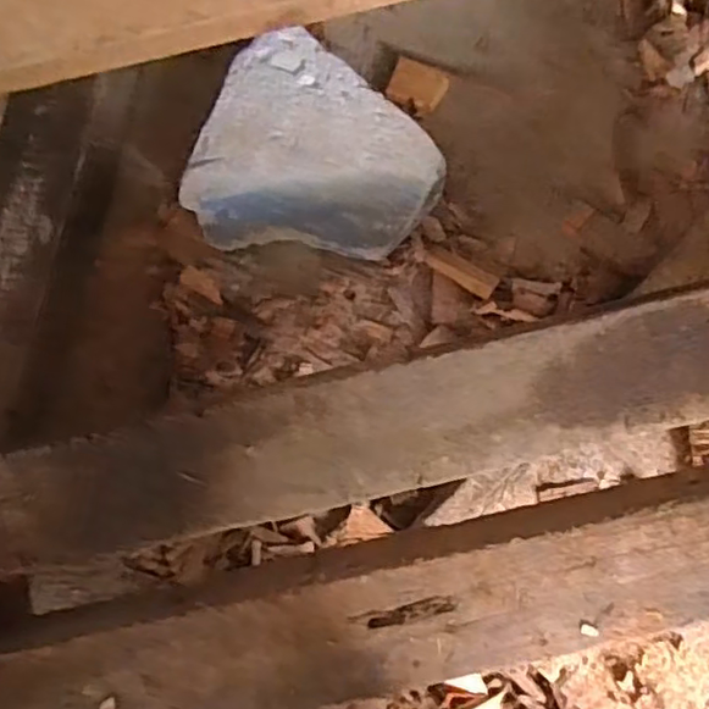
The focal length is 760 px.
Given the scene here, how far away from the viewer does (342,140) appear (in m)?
0.42

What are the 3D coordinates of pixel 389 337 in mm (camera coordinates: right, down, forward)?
(23, -11, 484)

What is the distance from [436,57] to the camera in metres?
0.50

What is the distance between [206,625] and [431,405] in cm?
14.9

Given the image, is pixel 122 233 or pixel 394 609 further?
pixel 122 233

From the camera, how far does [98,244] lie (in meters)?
0.50

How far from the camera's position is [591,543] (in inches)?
13.66

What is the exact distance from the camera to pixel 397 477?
1.133 ft

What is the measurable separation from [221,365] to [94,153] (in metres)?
0.15

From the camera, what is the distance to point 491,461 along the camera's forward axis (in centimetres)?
33.8

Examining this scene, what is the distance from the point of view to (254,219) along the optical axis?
1.539ft

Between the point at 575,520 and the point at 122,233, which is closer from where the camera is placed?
the point at 575,520

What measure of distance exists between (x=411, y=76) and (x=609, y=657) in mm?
369

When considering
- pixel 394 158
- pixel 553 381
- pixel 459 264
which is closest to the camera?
pixel 553 381

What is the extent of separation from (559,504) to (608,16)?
0.32 metres

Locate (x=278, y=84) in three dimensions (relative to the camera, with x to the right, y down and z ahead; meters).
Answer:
(-0.042, -0.152, 0.428)

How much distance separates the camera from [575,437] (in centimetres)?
33.7

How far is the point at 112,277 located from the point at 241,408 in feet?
0.71

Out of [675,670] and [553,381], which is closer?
[553,381]

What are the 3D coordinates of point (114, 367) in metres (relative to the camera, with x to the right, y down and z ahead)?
(-0.166, 0.009, 0.539)

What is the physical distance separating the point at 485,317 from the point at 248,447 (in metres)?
0.19

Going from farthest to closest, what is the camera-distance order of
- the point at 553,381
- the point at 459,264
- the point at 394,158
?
the point at 459,264, the point at 394,158, the point at 553,381

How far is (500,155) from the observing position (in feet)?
1.61
